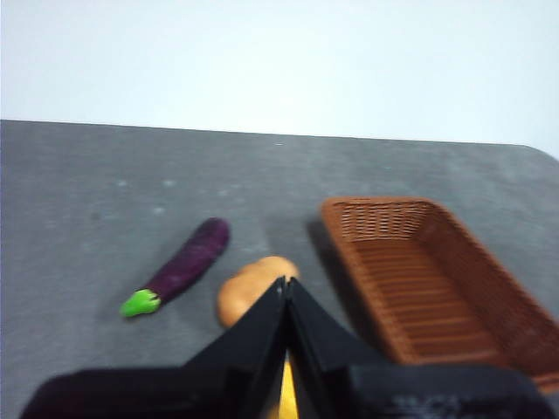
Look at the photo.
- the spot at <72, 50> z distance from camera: 63.8 cm
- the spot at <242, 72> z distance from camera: 73.3 cm
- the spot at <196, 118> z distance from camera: 76.4 cm
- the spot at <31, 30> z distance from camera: 60.5 cm
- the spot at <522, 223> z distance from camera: 70.2 cm
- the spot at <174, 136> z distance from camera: 73.1 cm
